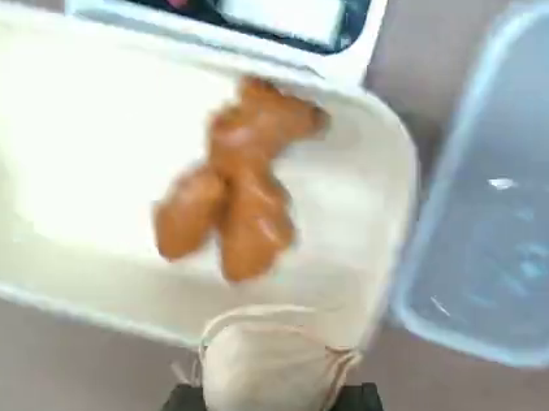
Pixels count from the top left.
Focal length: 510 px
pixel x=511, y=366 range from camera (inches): 11.4
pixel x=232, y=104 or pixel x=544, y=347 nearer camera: pixel x=232, y=104
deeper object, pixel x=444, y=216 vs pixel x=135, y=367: pixel x=135, y=367
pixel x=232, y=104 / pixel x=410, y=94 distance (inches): 3.6
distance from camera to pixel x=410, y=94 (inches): 10.0
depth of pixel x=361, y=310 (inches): 8.0
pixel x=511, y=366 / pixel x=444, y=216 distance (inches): 4.2
